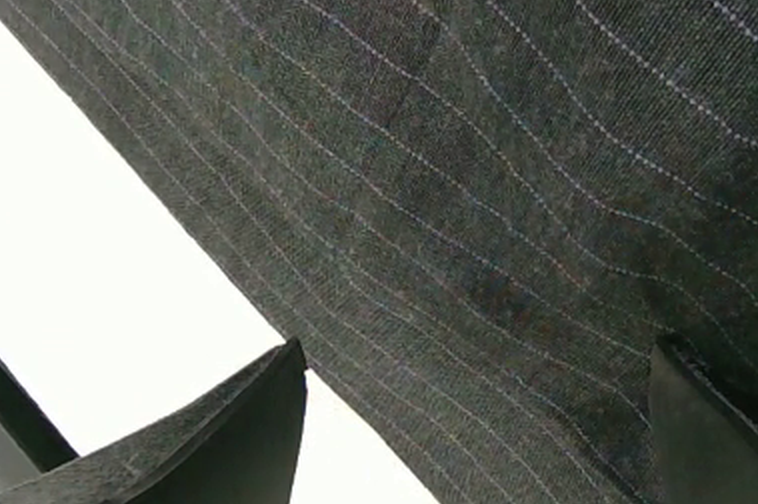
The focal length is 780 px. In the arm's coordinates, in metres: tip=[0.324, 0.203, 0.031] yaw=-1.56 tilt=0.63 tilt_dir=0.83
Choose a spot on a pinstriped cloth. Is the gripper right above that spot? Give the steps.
Pinstriped cloth: at (519, 77)
Where the gripper would land: (506, 335)
Offset right in the image ≈ 0.007 m
Offset up in the image ≈ 0.055 m
Image right, in the arm's axes = (cos(yaw), sin(yaw)) = (cos(-1.56), sin(-1.56)) = (0.011, -1.000)
Image up, in the arm's axes = (-sin(yaw), cos(yaw)) = (1.000, 0.011)
Move = offset right × image right + offset up × image up = 0.007 × (0.011, -1.000) + 0.055 × (1.000, 0.011) = (0.055, -0.006) m
New position = tip + move = (0.324, 0.203) + (0.055, -0.006) = (0.379, 0.197) m
Length of the move = √(0.055² + (-0.006)²) = 0.055 m
Lined up (within 0.02 m)? 0.055 ≥ 0.02, so no
